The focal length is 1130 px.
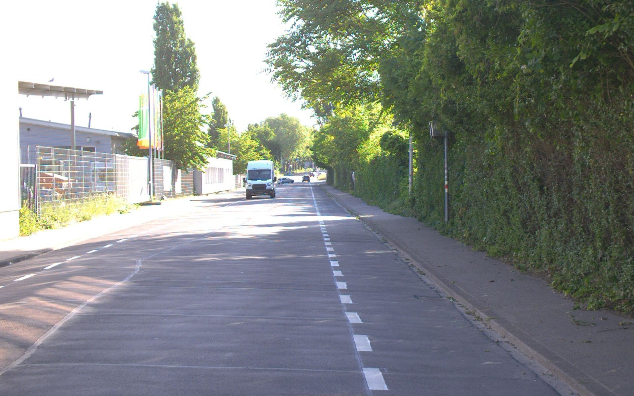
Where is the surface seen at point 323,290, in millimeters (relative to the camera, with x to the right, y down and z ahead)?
(114, 1221, 14366)

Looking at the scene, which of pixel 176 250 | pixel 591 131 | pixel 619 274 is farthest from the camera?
pixel 176 250

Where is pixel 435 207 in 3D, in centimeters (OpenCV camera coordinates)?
(377, 42, 3533)

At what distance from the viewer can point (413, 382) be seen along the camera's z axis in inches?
319

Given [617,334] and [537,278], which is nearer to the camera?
[617,334]

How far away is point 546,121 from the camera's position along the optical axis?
1608 centimetres

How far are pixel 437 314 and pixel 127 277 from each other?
5.46 meters

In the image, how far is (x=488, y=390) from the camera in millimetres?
7995

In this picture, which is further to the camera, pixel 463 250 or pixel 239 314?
pixel 463 250

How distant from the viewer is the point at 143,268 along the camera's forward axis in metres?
17.0

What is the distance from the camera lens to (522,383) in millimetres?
8261

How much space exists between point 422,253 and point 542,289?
7.14 metres

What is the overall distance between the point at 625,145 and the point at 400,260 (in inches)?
300

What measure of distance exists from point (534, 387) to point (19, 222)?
81.0ft

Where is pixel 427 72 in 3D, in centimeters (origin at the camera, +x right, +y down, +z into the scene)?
(210, -225, 2109)

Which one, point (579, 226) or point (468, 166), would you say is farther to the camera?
point (468, 166)

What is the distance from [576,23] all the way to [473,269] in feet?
22.7

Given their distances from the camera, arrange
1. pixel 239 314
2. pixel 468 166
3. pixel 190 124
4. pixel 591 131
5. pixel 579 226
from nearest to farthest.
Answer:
pixel 239 314 < pixel 591 131 < pixel 579 226 < pixel 468 166 < pixel 190 124

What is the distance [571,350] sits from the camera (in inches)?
379

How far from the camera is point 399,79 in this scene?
26.4 m

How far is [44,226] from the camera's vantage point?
3257 cm

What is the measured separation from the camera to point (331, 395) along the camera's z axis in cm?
756

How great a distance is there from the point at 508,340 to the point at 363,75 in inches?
910
